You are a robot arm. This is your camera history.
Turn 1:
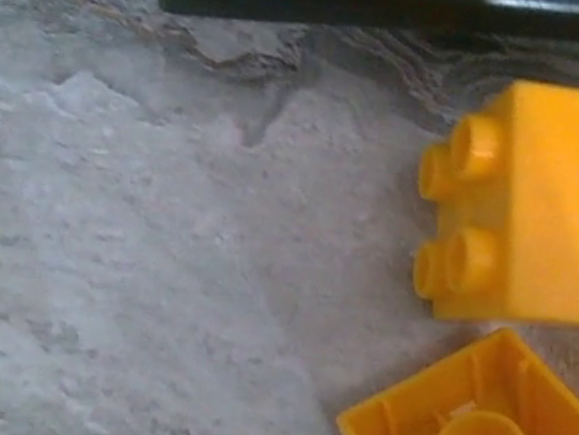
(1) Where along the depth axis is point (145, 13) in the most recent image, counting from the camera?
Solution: 4.7 inches
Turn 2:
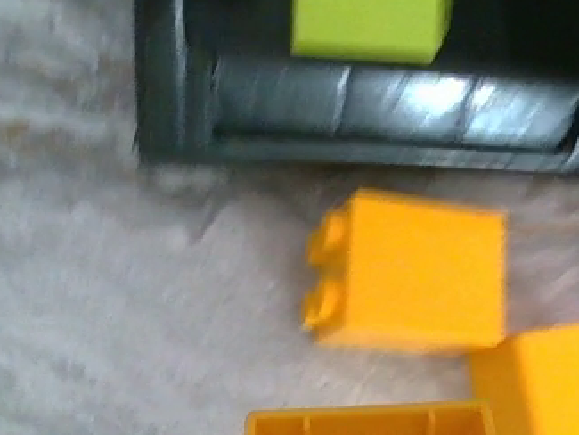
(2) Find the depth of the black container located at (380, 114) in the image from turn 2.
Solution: 6.4 inches
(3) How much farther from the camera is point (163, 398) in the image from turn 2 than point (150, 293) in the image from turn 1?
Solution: 2.3 inches
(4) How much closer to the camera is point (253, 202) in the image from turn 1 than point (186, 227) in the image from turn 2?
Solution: 2.7 inches
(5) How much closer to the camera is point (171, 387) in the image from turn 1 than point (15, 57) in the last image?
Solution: 3.1 inches
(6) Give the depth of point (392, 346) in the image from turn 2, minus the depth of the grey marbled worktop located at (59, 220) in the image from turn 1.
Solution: 2.5 inches
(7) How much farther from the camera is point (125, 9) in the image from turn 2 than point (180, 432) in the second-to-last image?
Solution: 3.5 inches
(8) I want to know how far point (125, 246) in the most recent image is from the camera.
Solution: 7.1 inches
